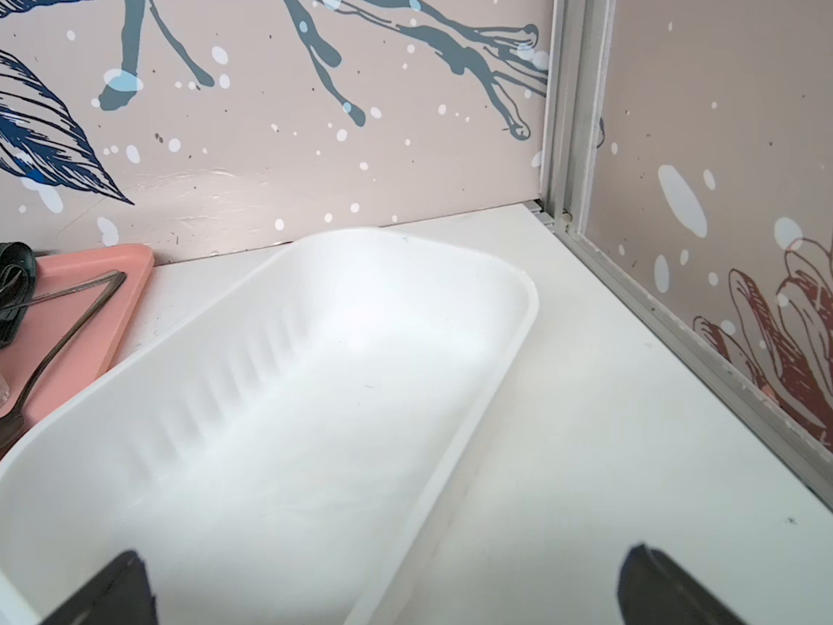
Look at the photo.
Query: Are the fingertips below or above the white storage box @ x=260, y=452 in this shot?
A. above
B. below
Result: B
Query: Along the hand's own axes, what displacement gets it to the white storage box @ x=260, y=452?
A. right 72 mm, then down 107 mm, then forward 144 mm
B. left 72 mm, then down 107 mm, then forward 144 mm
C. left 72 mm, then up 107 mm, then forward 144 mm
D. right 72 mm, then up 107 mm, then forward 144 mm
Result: B
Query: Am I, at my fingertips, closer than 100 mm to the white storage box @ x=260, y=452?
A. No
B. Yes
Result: A
